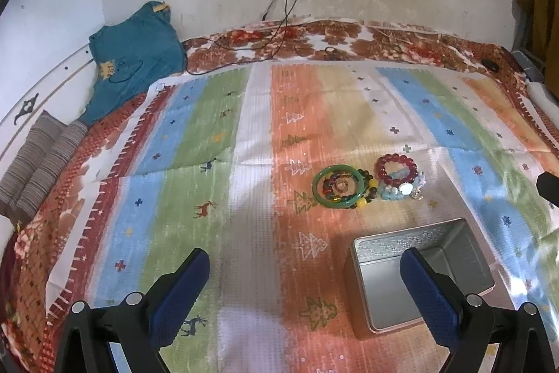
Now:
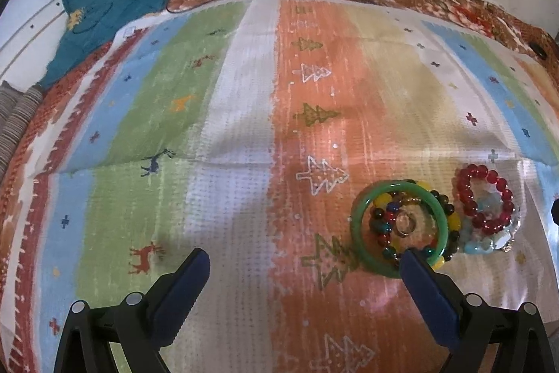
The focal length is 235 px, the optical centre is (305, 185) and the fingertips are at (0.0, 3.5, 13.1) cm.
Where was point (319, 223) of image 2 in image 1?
[295, 186]
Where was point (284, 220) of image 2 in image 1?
[278, 185]
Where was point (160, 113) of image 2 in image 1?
[205, 142]
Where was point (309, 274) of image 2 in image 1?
[291, 207]
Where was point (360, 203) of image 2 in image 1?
[317, 177]
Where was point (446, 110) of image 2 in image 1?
[374, 128]
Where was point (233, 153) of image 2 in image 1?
[252, 159]
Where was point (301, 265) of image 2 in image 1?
[287, 203]
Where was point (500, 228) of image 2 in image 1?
[405, 184]
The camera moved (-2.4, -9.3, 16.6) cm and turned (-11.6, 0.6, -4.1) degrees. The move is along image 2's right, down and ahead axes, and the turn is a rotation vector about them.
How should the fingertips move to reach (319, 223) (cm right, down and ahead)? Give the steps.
Same point in image 1: (295, 186)
Lens distortion: small
With the camera's turn undone = (295, 186) rotated by (11.6, -0.6, 4.1) degrees = (294, 137)
Shift in y = 137 − 223 = -86 px
Pixels from centre = 137 − 185 = -48 px
Depth = (focal length × move down − pixels from centre × move ahead) ÷ shift = (235 × (-9.3) − (-48) × 16.6) ÷ (-86) = (-2185.5 − (-796.8)) ÷ (-86) = -1388.7 ÷ (-86) = 16.1 cm
Right of the camera = (x − centre x) × depth ÷ focal length = (319 − 305) × 16.1 ÷ 235 = 1.0 cm
Down from the camera = (y − centre y) × depth ÷ focal length = (223 − 185) × 16.1 ÷ 235 = 2.6 cm
Offset = (right, down, depth) − fingertips = (1.0, 2.6, 16.1) − (0.0, 3.5, 13.1) = (1.0, -0.9, 3.0) cm
Would closing now pinch that exact spot? no
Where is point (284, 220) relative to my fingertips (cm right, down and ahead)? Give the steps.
Same point in image 1: (278, 185)
Lens distortion: small
With the camera's turn undone = (278, 185) rotated by (11.6, -0.6, 4.1) degrees = (277, 135)
Shift in y = 135 − 220 = -85 px
Pixels from centre = 135 − 185 = -50 px
Depth = (focal length × move down − pixels from centre × move ahead) ÷ shift = (235 × (-9.3) − (-50) × 16.6) ÷ (-85) = (-2185.5 − (-830)) ÷ (-85) = -1355.5 ÷ (-85) = 15.9 cm
Right of the camera = (x − centre x) × depth ÷ focal length = (284 − 305) × 15.9 ÷ 235 = -1.4 cm
Down from the camera = (y − centre y) × depth ÷ focal length = (220 − 185) × 15.9 ÷ 235 = 2.4 cm
Offset = (right, down, depth) − fingertips = (-1.4, 2.4, 15.9) − (0.0, 3.5, 13.1) = (-1.4, -1.1, 2.8) cm
Would closing now pinch that exact spot? no
